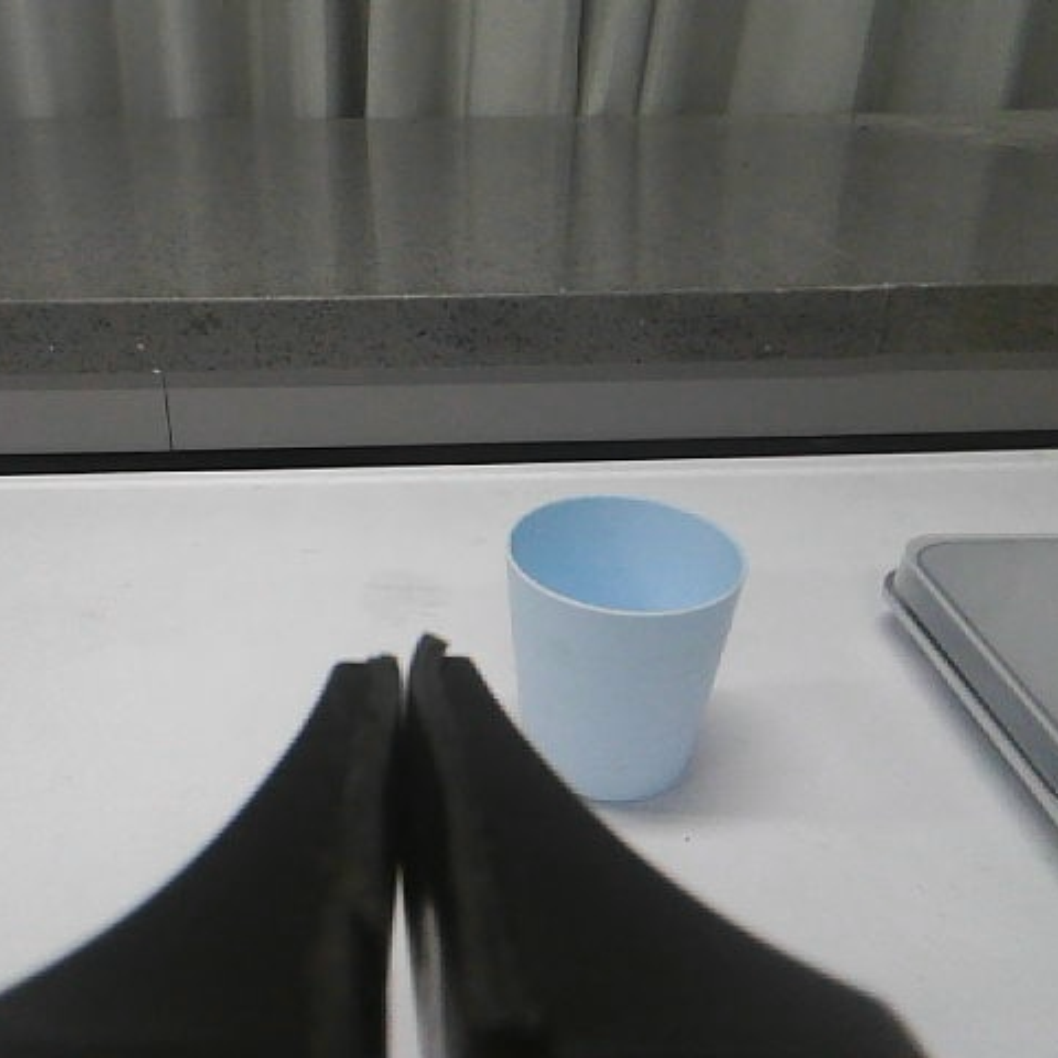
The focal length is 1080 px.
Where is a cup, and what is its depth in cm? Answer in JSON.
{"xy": [622, 583], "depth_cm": 38.5}
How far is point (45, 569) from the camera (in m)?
0.486
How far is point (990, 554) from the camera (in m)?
0.427
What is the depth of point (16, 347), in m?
0.533
